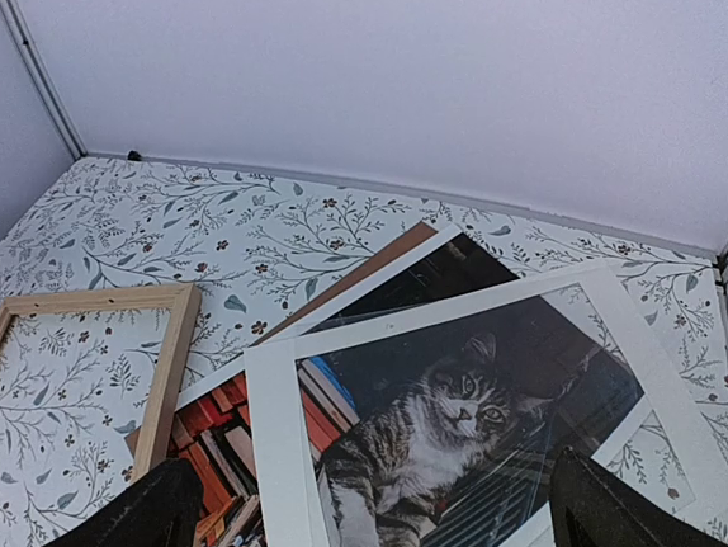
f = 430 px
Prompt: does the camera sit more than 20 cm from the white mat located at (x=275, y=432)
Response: yes

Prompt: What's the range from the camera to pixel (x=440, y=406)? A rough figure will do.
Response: approximately 36 cm

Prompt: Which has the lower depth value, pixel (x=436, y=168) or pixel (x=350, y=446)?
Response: pixel (x=350, y=446)

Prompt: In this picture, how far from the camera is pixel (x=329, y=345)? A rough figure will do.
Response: approximately 41 cm

